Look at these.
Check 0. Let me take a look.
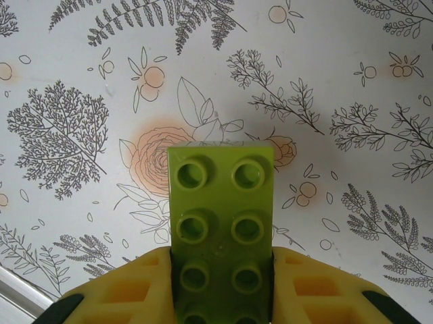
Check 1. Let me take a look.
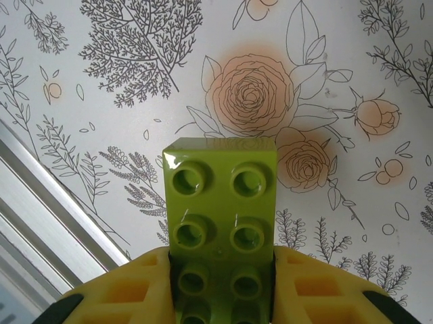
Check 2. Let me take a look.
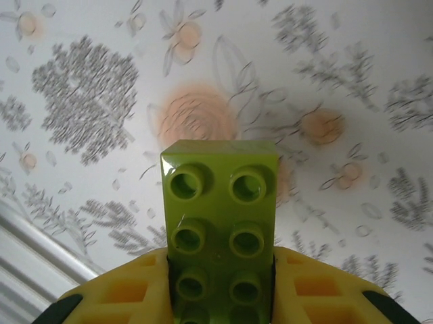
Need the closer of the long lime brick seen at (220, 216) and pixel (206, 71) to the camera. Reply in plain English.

It looks like the long lime brick seen at (220, 216) is nearer.

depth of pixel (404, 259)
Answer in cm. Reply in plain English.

Close to 13.1 centimetres.

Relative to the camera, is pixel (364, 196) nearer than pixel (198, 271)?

No

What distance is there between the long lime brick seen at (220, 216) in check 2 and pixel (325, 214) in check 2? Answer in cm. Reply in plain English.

Straight line: 7.3 centimetres.

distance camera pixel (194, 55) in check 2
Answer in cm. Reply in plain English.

11.6 centimetres.

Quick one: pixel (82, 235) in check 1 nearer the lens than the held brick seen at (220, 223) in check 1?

No

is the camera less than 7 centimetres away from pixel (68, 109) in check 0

No

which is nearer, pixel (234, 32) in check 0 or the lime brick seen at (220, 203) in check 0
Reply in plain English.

The lime brick seen at (220, 203) in check 0 is closer.

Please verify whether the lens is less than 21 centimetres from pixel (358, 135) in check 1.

Yes

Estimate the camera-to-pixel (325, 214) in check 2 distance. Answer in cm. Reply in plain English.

Its depth is about 12.9 centimetres.

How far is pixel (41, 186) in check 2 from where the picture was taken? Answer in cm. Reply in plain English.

I'd estimate 14.8 centimetres.

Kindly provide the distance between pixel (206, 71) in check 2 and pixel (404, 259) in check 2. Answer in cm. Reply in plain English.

Around 13.4 centimetres, point to point.

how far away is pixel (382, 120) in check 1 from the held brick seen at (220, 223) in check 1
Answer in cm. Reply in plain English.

Close to 9.2 centimetres.

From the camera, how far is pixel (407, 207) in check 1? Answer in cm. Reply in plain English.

The depth is 12.8 centimetres.

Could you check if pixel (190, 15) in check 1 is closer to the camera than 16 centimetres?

Yes

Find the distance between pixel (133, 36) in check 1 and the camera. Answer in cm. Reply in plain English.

Looks like 12.3 centimetres.

